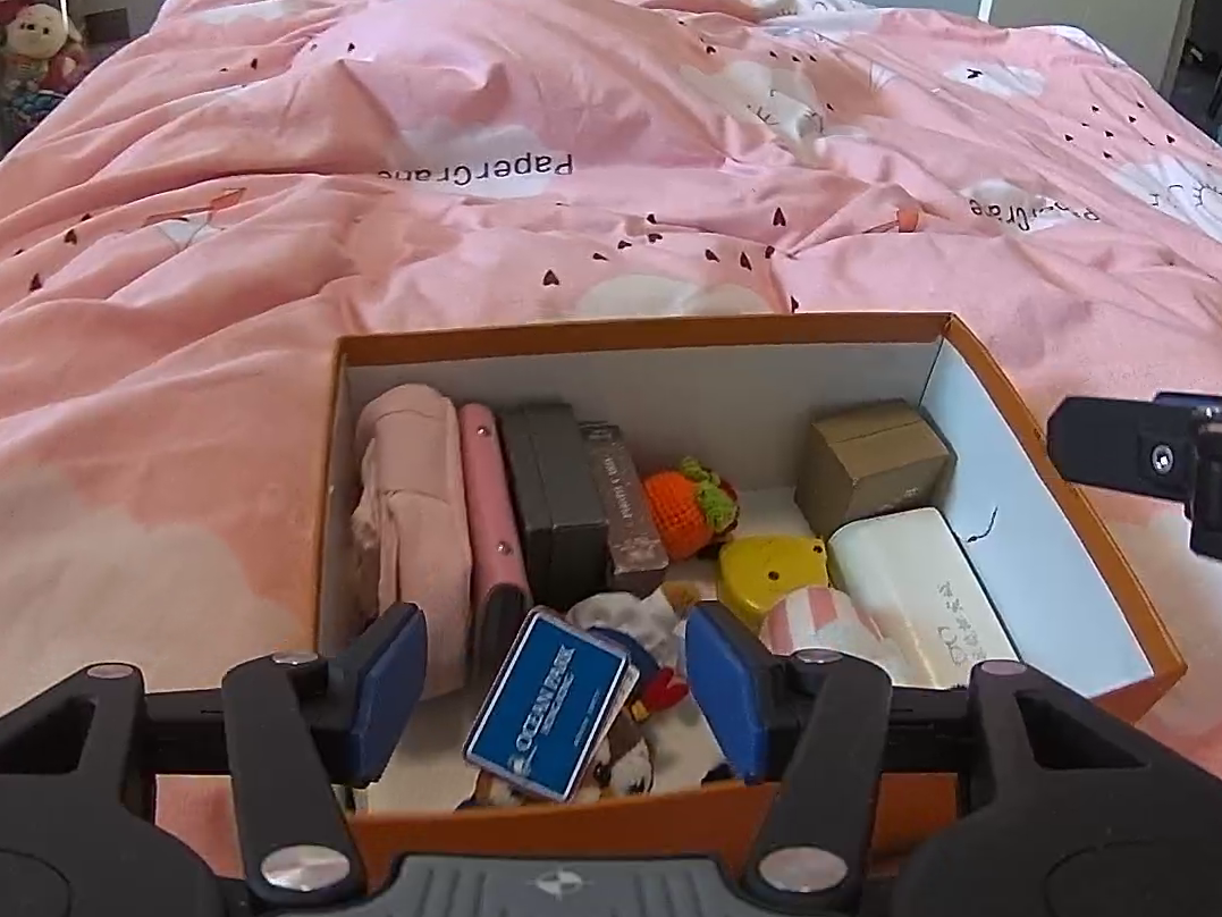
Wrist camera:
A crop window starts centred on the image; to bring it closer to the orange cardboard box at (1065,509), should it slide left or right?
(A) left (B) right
B

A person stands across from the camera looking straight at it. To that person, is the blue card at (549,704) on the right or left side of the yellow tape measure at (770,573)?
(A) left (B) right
B

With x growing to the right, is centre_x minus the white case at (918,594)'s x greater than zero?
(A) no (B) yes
A

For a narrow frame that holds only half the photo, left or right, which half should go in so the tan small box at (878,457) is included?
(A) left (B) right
B

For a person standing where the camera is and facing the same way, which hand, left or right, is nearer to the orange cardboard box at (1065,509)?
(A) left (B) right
B

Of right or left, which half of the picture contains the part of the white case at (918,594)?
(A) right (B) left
A

